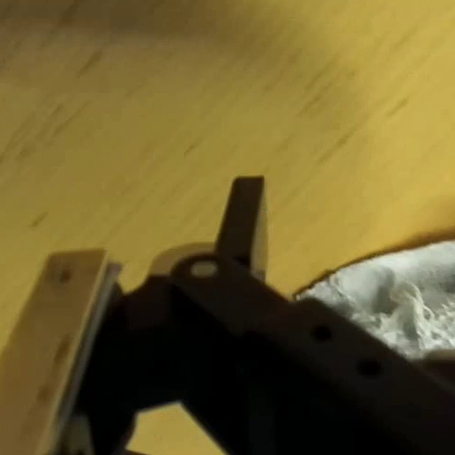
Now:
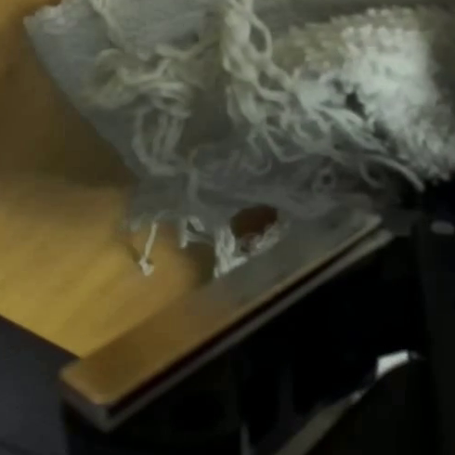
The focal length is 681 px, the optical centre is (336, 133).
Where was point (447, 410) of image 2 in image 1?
on the gripper
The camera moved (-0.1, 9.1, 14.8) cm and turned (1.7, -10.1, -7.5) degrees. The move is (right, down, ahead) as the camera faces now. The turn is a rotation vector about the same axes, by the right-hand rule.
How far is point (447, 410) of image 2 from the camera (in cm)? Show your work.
Match in image 1: it moves with the camera, so can't triangulate
Estimated depth ~ 7.8 cm
